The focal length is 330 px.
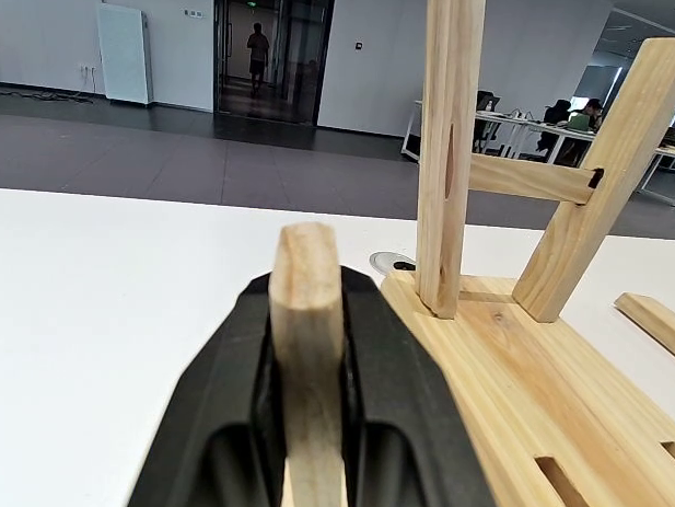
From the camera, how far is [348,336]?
65 mm

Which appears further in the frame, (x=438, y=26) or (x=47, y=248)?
(x=47, y=248)

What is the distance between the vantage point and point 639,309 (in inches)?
14.74

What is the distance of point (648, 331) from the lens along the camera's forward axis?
1.174ft

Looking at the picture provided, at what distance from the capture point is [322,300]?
61mm

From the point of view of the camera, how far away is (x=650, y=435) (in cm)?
19.7

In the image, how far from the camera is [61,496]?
5.45 inches

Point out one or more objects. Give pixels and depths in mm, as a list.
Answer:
- short bar (307, 323): 60 mm

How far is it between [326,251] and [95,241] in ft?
1.157

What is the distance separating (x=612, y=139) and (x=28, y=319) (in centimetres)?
43.5

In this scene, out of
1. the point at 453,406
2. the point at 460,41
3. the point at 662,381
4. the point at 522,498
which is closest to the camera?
the point at 453,406

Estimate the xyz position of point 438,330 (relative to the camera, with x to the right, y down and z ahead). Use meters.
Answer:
(0.078, 0.059, 0.253)

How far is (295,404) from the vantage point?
0.221 ft

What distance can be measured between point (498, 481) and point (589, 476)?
0.049 m

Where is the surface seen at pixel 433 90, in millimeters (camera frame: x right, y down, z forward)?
(63, -106, 223)

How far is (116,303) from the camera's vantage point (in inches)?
10.10

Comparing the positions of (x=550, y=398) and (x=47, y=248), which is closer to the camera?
(x=550, y=398)
